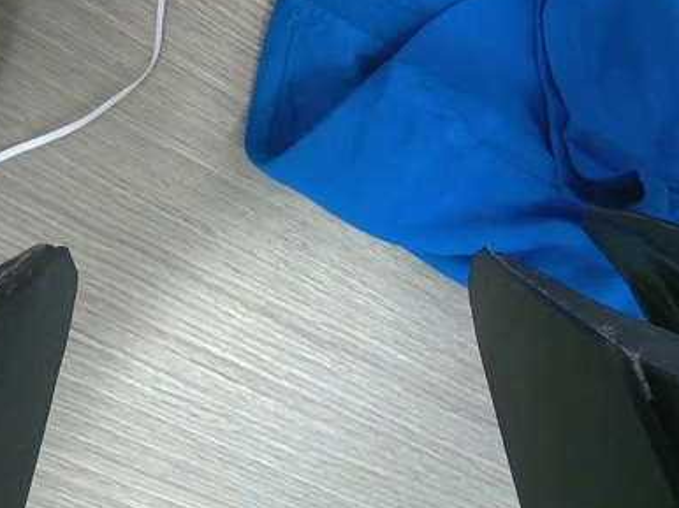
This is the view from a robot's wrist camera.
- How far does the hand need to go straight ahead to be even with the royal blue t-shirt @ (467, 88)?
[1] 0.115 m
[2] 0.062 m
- [1] 0.115 m
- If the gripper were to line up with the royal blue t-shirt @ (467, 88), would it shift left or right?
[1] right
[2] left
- [1] right
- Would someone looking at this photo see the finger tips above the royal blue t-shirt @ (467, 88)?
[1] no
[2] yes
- [1] no
